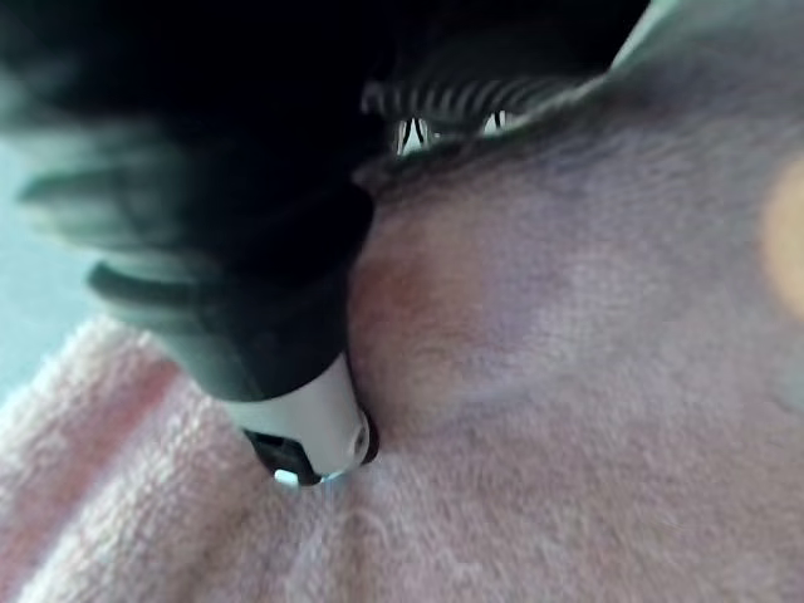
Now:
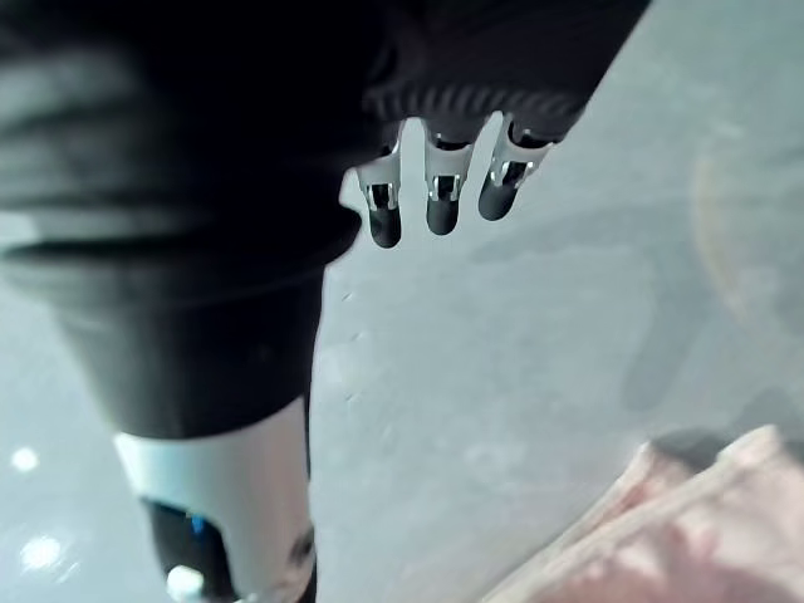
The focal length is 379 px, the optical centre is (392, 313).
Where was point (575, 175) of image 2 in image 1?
out of view
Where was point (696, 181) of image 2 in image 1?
out of view
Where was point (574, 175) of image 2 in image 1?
out of view
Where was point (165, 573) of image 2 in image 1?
on the gripper
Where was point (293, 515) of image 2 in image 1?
on the gripper
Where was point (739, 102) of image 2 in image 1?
out of view
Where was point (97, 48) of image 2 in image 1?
on the gripper
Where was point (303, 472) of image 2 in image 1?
on the gripper
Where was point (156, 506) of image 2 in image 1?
on the gripper
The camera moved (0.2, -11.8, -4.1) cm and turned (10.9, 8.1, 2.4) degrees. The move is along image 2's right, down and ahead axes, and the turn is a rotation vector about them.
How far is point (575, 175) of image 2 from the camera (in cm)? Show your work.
Match in image 1: out of view, so can't triangulate
Depth ≈ 23.9 cm
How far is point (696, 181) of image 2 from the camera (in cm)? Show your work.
Match in image 1: out of view, so can't triangulate
Depth ≈ 23.4 cm
